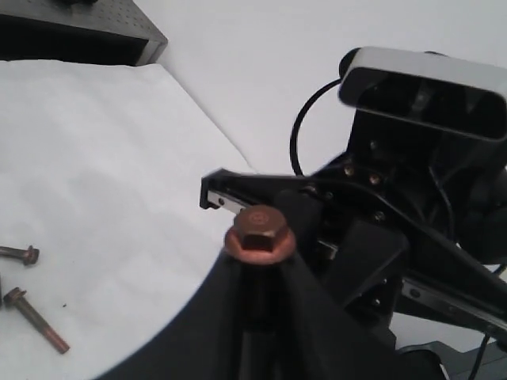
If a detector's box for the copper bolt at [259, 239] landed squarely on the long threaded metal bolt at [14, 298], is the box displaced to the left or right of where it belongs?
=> Left
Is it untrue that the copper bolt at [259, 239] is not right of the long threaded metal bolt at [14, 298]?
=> Yes
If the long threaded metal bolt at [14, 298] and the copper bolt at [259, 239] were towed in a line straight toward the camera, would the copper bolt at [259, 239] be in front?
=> Yes
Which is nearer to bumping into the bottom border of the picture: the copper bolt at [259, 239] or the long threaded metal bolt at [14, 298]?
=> The long threaded metal bolt
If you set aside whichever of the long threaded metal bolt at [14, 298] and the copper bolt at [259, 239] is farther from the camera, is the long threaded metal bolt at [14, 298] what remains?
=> No
